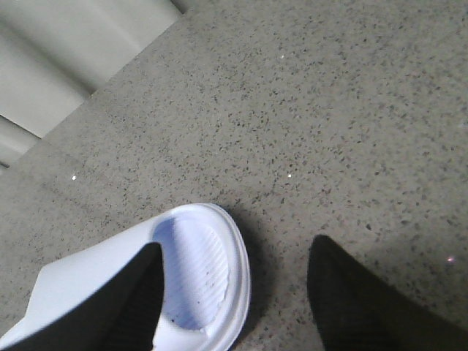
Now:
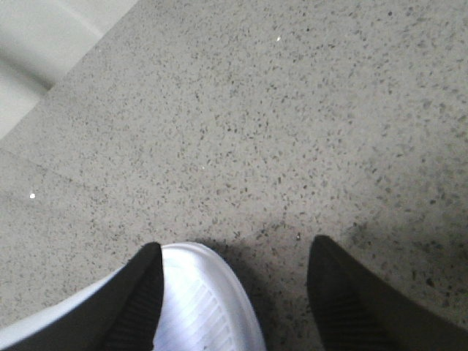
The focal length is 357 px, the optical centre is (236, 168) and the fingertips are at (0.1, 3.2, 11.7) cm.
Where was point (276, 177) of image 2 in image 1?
[270, 159]
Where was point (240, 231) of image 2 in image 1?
[240, 198]
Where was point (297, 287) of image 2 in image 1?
[278, 234]
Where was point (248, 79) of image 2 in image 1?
[257, 86]
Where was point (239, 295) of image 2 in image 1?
[238, 242]
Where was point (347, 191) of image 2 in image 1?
[320, 167]
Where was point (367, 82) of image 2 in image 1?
[343, 90]
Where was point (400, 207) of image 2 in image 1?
[355, 177]
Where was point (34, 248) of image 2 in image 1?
[74, 218]
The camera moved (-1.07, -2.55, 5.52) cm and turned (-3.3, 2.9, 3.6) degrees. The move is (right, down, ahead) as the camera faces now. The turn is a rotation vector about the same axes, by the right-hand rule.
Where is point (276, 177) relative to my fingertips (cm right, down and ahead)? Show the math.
Match in image 1: (270, 159)
Lens distortion: small
With the camera's turn undone = (270, 159) rotated by (3.3, -2.9, -3.6) degrees = (251, 137)
Disparity in y = 137 - 177 = -40 px
Pixels from centre = 137 - 168 = -31 px
Depth = (focal length * move down - pixels from centre * move ahead) / disparity = (357 * (-2.55) - (-31) * 5.52) / (-40) = (-910.35 - (-171.12)) / (-40) = -739.23 / (-40) = 18.5 cm
Right of the camera = (x - centre x) * depth / focal length = (276 - 236) * 18.5 / 357 = 2.1 cm
Down from the camera = (y - centre y) * depth / focal length = (177 - 168) * 18.5 / 357 = 0.5 cm
Offset = (right, down, depth) - fingertips = (2.1, 0.5, 18.5) - (0.1, 3.2, 11.7) = (2.0, -2.7, 6.8) cm
Between the fingers? no
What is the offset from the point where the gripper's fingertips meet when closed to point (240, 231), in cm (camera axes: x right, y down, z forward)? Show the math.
Match in image 1: (240, 198)
Lens distortion: small
With the camera's turn undone = (240, 198) rotated by (3.3, -2.9, -3.6) degrees = (223, 178)
Disparity in y = 178 - 231 = -53 px
Pixels from centre = 178 - 168 = 10 px
Depth = (focal length * move down - pixels from centre * move ahead) / disparity = (357 * (-2.55) - 10 * 5.52) / (-53) = (-910.35 - 55.2) / (-53) = -965.55 / (-53) = 18.2 cm
Right of the camera = (x - centre x) * depth / focal length = (240 - 236) * 18.2 / 357 = 0.2 cm
Down from the camera = (y - centre y) * depth / focal length = (231 - 168) * 18.2 / 357 = 3.2 cm
Offset = (right, down, depth) - fingertips = (0.2, 3.2, 18.2) - (0.1, 3.2, 11.7) = (0.1, 0.0, 6.5) cm
Between the fingers? no
